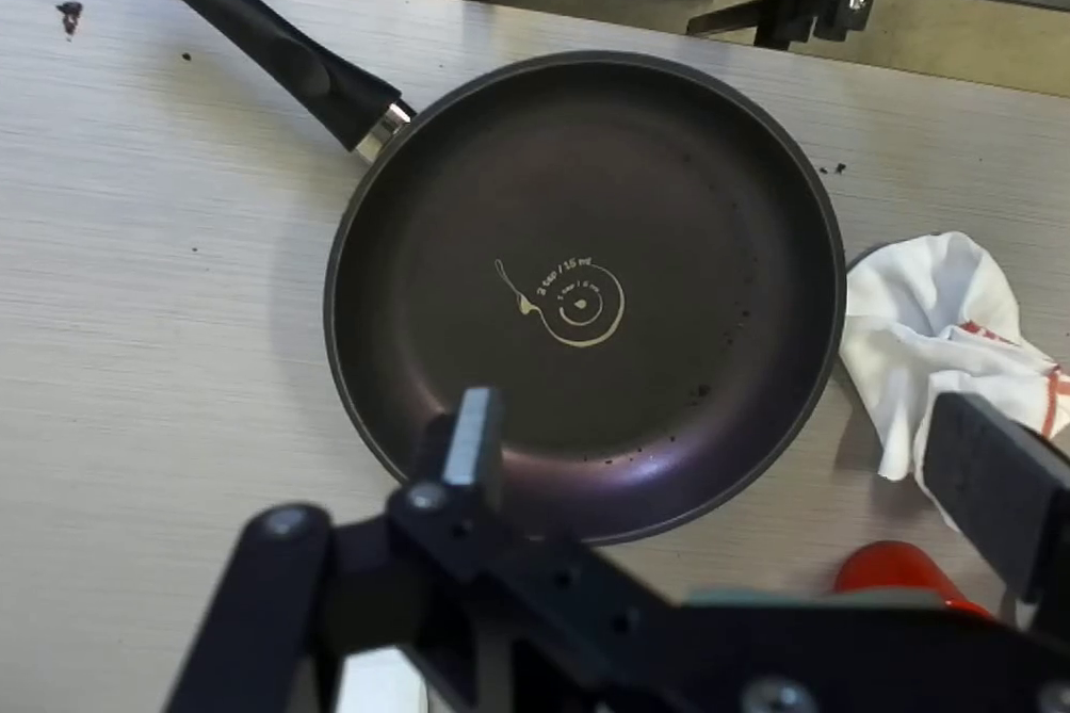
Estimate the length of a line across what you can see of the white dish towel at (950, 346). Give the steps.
True size ~ 11.8 cm
Opposite edges: (852, 379), (1018, 324)
Size in the image = sqrt((1018 - 852)**2 + (379 - 324)**2) = 175 px
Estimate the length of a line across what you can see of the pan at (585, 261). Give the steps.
True size ~ 26.0 cm
Opposite edges: (398, 476), (496, 70)
Size in the image = sqrt((496 - 398)**2 + (476 - 70)**2) = 418 px
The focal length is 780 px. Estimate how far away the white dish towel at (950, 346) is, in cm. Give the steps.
Distance from the camera = focal length * true size / size in the image = 780 * 11.8 / 175 = 52.6 cm
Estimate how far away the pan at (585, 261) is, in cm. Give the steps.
Distance from the camera = focal length * true size / size in the image = 780 * 26.0 / 418 = 48.5 cm
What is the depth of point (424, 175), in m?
0.487
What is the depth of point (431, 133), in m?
0.449
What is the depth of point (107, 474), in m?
0.549
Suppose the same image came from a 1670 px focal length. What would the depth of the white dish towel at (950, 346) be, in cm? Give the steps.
Distance from the camera = focal length * true size / size in the image = 1670 * 11.8 / 175 = 112.6 cm
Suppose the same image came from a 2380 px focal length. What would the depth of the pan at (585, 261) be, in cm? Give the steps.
Distance from the camera = focal length * true size / size in the image = 2380 * 26.0 / 418 = 148.0 cm
